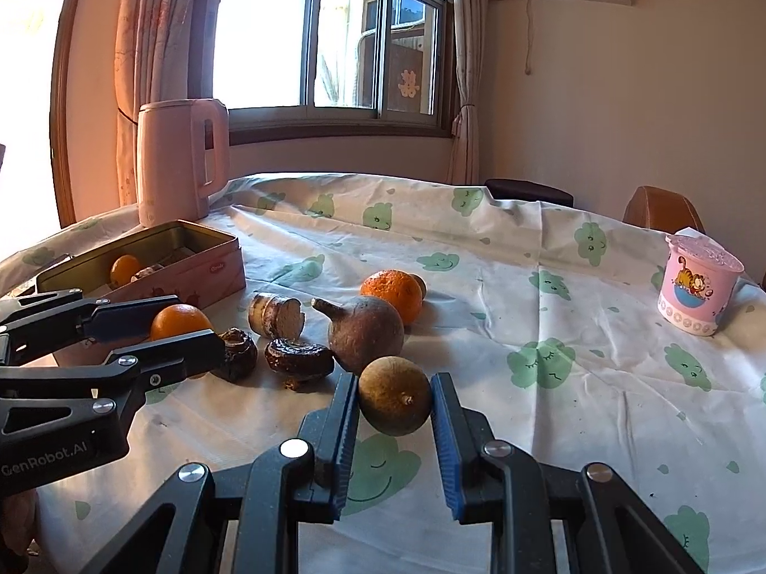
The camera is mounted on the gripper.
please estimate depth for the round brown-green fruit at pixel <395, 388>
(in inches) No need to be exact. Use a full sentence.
In camera coordinates, the round brown-green fruit at pixel <395, 388> has a depth of 4 inches.
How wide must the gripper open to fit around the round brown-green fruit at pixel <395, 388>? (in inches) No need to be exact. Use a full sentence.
The round brown-green fruit at pixel <395, 388> has a width of 1 inch.
